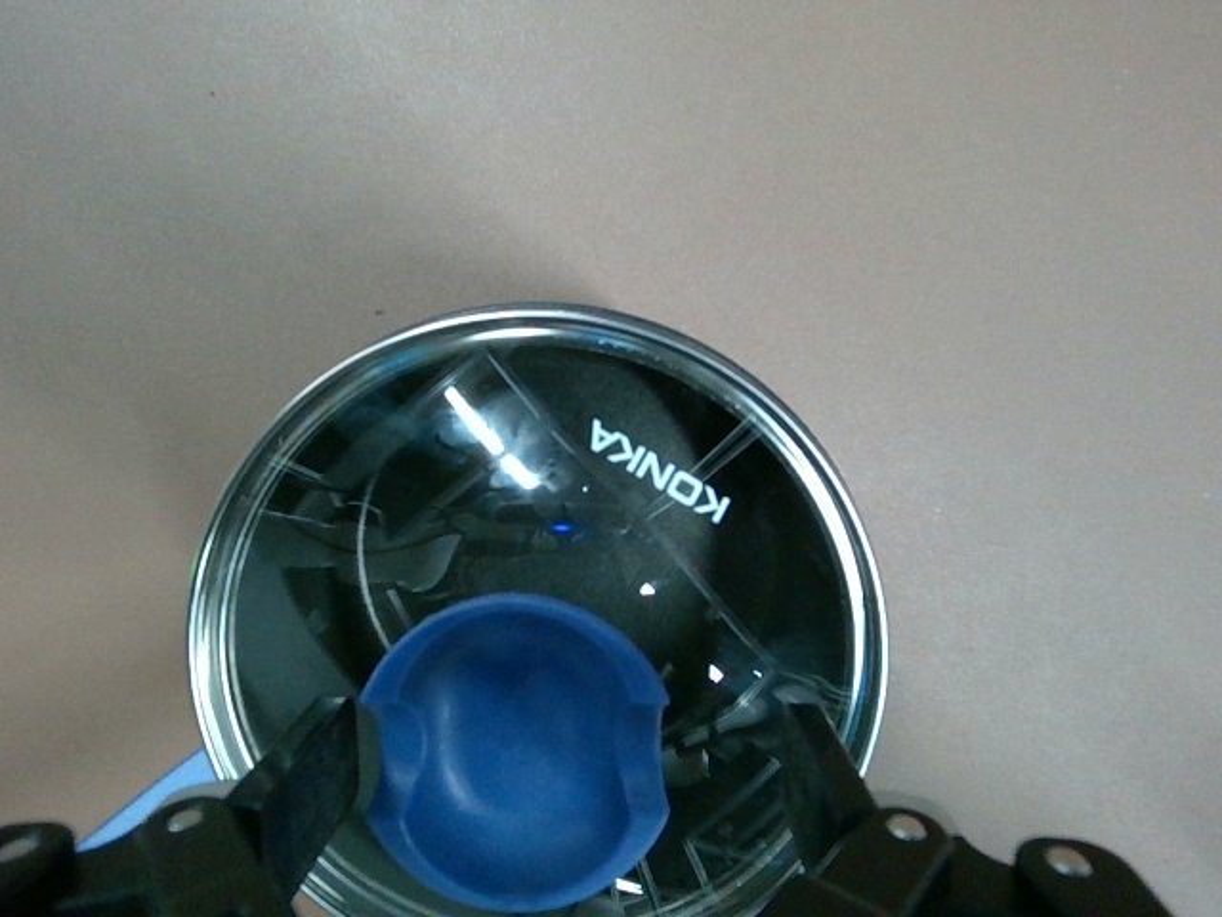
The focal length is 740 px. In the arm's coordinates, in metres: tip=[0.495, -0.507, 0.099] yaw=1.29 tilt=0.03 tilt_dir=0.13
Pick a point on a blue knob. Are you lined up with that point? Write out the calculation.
Blue knob: pixel (512, 747)
Going straight down, the gripper lands at: (570, 746)
Offset right in the picture: about -0.010 m
Offset up in the picture: about 0.007 m
Picture right, in the arm's axes = (cos(yaw), sin(yaw)) = (cos(1.29), sin(1.29)) = (0.277, 0.961)
Picture up, in the arm's axes = (-sin(yaw), cos(yaw)) = (-0.961, 0.277)
Move = offset right * picture right + offset up * picture up = -0.010 * (0.277, 0.961) + 0.007 * (-0.961, 0.277) = (-0.009, -0.008) m
Target = tip + move = (0.495, -0.507) + (-0.009, -0.008) = (0.486, -0.515) m
Distance to move = sqrt((-0.009)^2 + (-0.008)^2) = 0.012 m
Lined up (within 0.02 m)? 0.012 < 0.02, so yes
